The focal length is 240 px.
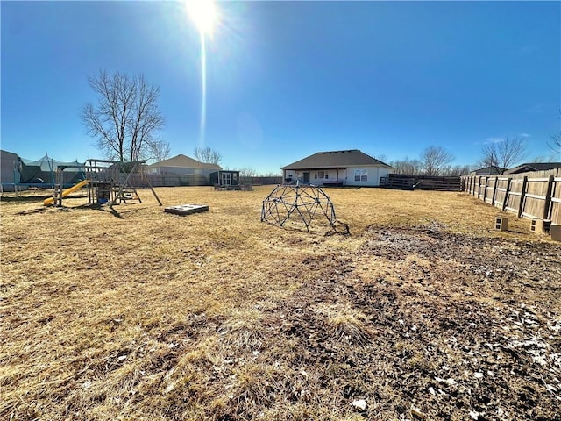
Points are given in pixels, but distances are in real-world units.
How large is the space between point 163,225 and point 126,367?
545cm

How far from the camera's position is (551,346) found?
208 cm

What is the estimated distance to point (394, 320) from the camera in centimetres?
250

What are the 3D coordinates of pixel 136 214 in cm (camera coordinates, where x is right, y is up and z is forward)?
(-524, -14, 866)

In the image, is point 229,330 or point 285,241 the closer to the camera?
point 229,330

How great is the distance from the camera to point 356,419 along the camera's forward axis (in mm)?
1448

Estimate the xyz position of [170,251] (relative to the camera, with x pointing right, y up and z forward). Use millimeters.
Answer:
(-2132, -790, 4617)

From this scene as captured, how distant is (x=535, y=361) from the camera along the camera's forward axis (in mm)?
1910

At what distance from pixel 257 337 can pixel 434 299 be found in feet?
7.32

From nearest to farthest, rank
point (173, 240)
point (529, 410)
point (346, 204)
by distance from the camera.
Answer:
point (529, 410) → point (173, 240) → point (346, 204)

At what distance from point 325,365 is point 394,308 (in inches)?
50.5

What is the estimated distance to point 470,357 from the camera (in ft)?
6.47

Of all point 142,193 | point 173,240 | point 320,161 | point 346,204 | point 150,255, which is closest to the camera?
point 150,255

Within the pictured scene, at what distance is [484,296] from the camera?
3.04 m

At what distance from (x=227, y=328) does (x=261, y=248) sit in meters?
2.64

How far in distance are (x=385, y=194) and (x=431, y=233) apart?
45.7ft

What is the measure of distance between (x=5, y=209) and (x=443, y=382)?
543 inches

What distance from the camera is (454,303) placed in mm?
2830

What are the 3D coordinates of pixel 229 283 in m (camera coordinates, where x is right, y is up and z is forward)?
(-0.71, -1.02, 3.31)

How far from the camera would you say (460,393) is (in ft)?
5.34

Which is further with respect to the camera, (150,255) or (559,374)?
(150,255)

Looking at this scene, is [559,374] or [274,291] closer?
[559,374]

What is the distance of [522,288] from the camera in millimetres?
3232
